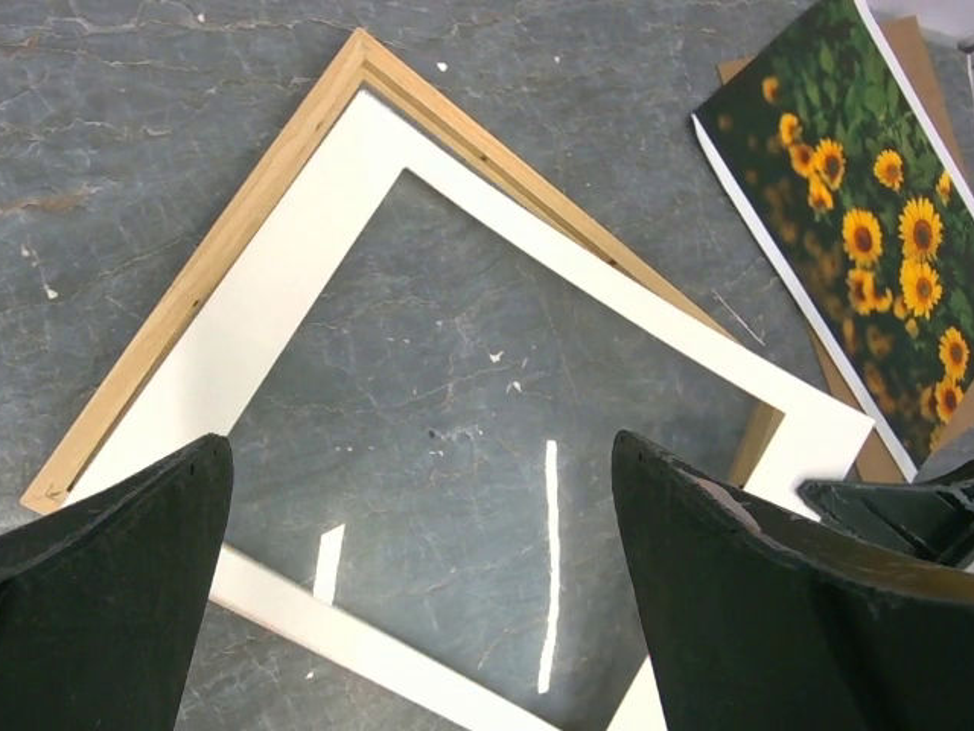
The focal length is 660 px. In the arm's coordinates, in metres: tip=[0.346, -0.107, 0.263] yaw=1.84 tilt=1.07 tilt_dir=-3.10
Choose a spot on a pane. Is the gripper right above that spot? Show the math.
Pane: at (455, 364)
Spot straight below the gripper: (257, 459)
Gap right in the picture: about 0.125 m
Gap up in the picture: about 0.062 m
Picture right, in the arm's axes = (cos(yaw), sin(yaw)) = (cos(1.84), sin(1.84)) = (-0.266, 0.964)
Picture up, in the arm's axes = (-sin(yaw), cos(yaw)) = (-0.964, -0.266)
Move = gap right * picture right + gap up * picture up = 0.125 * (-0.266, 0.964) + 0.062 * (-0.964, -0.266) = (-0.093, 0.104) m
Goal = tip + move = (0.346, -0.107) + (-0.093, 0.104) = (0.253, -0.003) m
Length of the move = sqrt((-0.093)^2 + 0.104^2) = 0.140 m
Lined up (within 0.02 m)? 0.140 >= 0.02, so no
